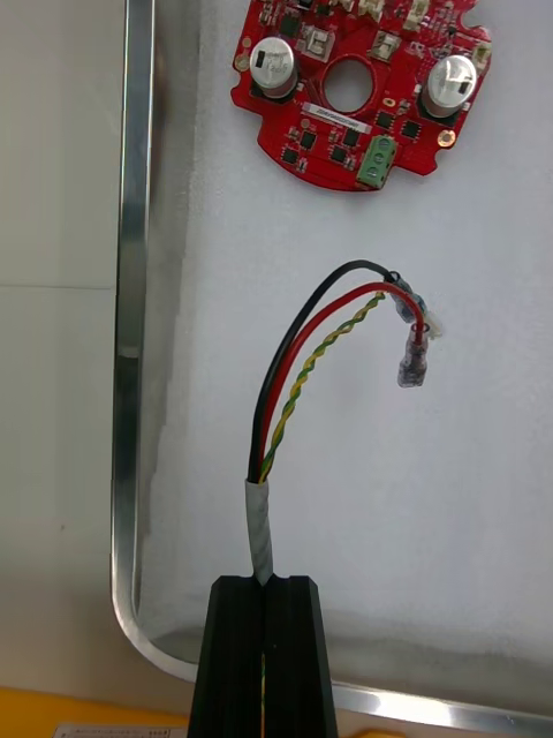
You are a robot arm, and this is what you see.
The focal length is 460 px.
Input: dist the metal tray at pixel (127, 346) to the point at (304, 209)?
Output: 9.1 cm
Input: Say whether the round red circuit board at pixel (361, 88) is located less than 10 cm from the camera that shot this. (Y/N)
Output: N
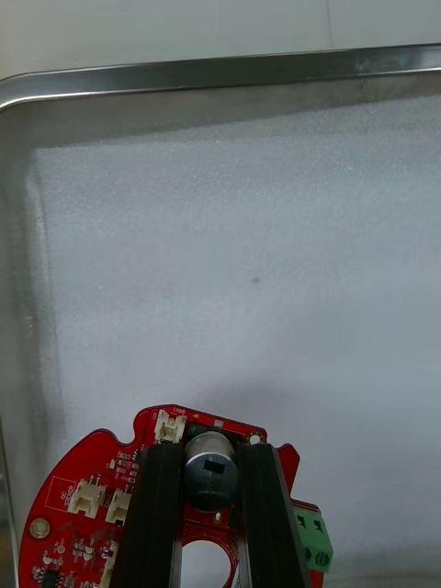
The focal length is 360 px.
Input: dist the point at (298, 368) to the tray at pixel (231, 69)?
Output: 13.5 cm
Input: Say whether the tray at pixel (231, 69) is located less than 7 cm from the camera that shot this. (Y/N)
Output: N
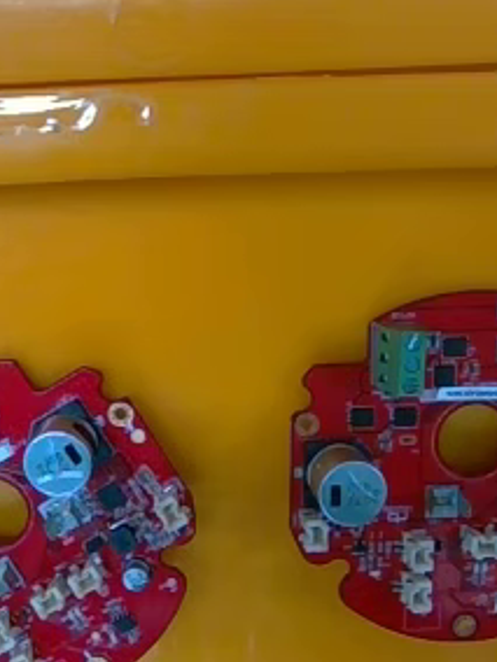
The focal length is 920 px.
Input: dist the point at (120, 215) to the yellow bin at pixel (162, 124)?
Output: 7.1 cm
Input: Say whether the point at (444, 385) is located less than 9.3 cm from the camera that shot this. (Y/N)
Output: N
